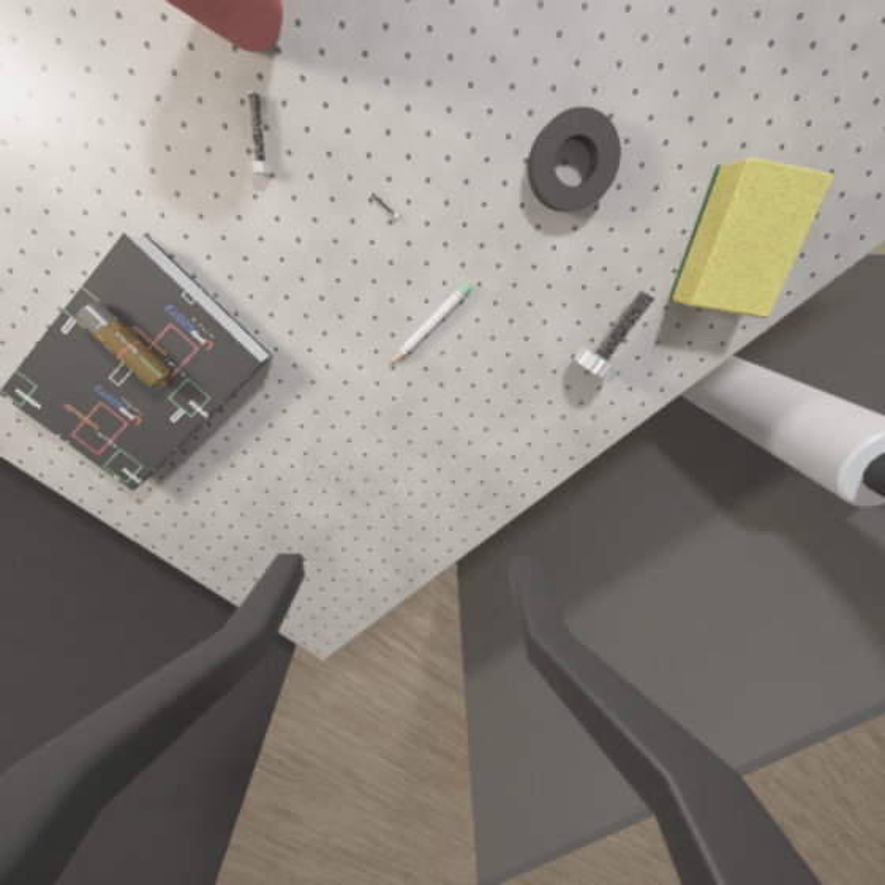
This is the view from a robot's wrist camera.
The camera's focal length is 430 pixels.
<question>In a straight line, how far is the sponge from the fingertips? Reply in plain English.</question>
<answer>Approximately 35.9 centimeters.</answer>
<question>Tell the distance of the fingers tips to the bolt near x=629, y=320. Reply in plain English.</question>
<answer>Approximately 31.7 centimeters.</answer>
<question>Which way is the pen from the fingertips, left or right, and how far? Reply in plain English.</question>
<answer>0.2 centimeters to the right to line up with the pen.</answer>
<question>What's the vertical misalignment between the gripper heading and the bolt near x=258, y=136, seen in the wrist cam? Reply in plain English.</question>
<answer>Approximately 18.0 centimeters up.</answer>
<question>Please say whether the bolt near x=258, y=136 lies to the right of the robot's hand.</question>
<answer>No</answer>
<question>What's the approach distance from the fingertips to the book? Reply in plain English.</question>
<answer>About 26.1 centimeters, forward only.</answer>
